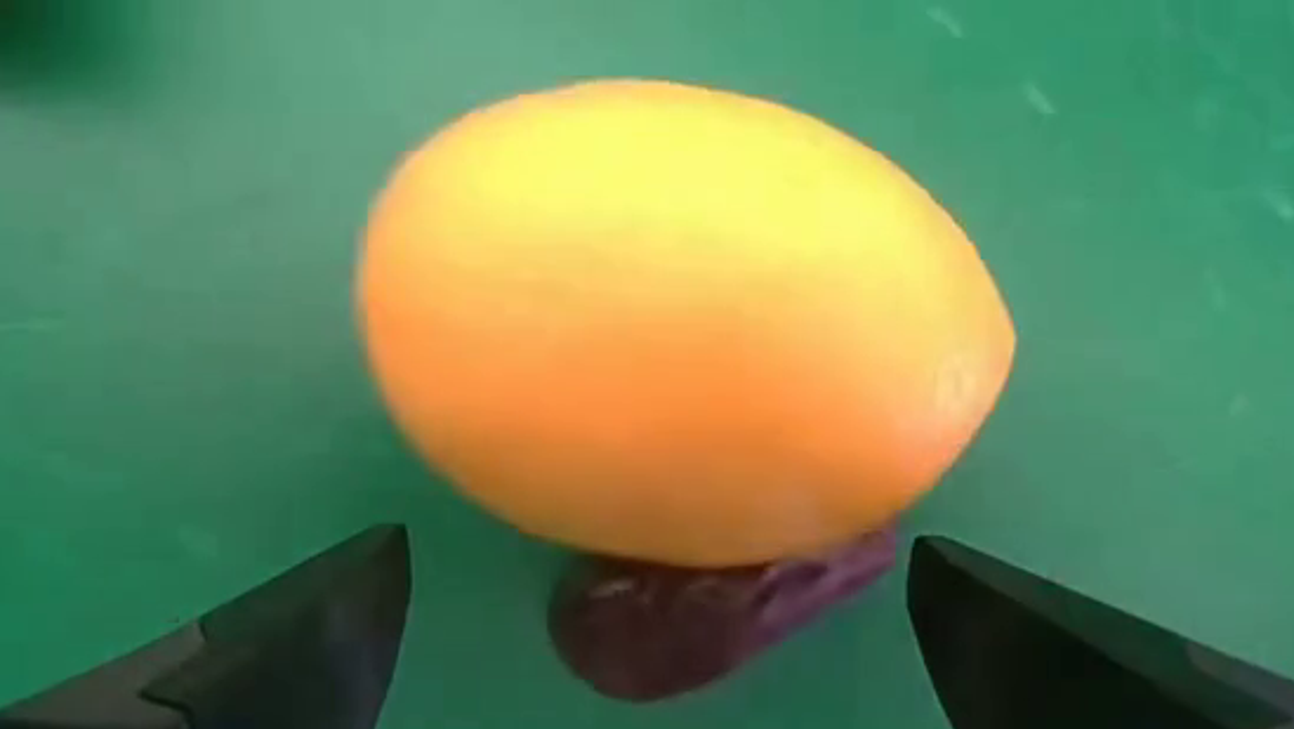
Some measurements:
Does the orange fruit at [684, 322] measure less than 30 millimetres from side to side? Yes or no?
No.

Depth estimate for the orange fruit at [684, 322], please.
Roughly 76 millimetres.

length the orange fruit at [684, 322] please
Probably 79 millimetres.

